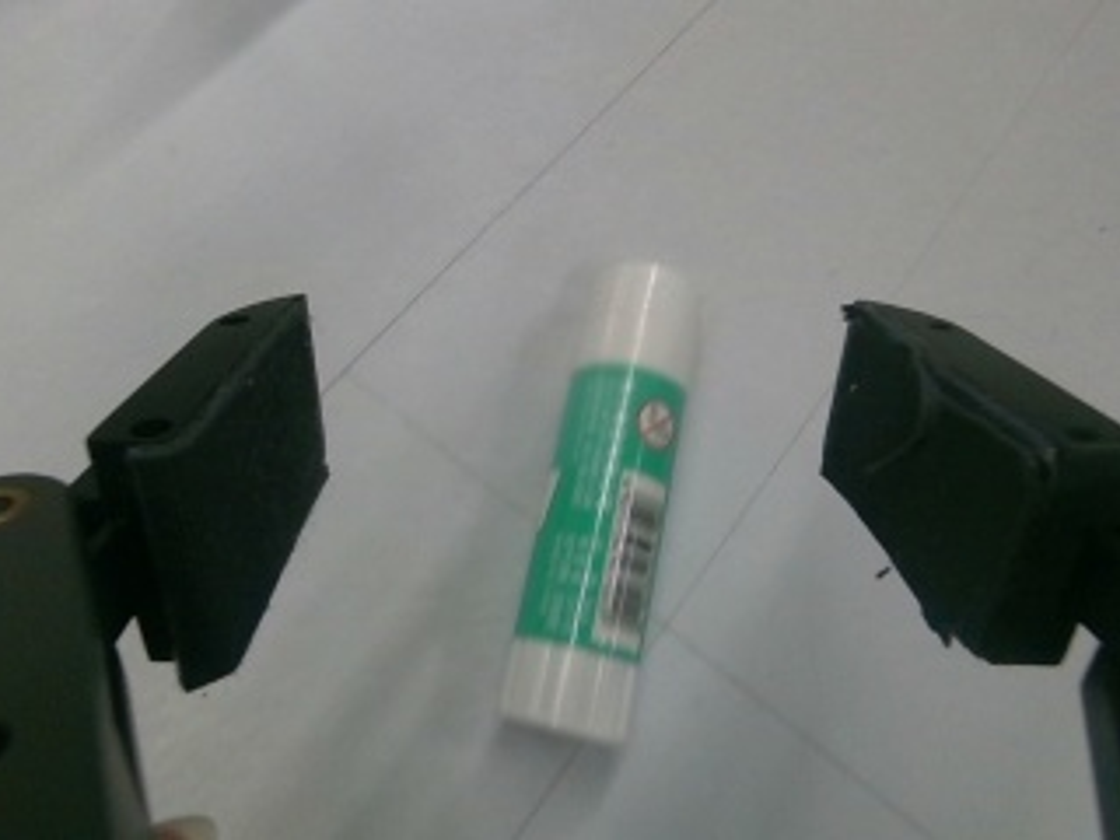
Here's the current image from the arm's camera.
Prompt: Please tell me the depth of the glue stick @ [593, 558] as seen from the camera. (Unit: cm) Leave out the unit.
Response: 13.8

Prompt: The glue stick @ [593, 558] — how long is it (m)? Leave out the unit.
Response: 0.095

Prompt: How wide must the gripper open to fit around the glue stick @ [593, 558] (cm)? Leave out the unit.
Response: 2.2

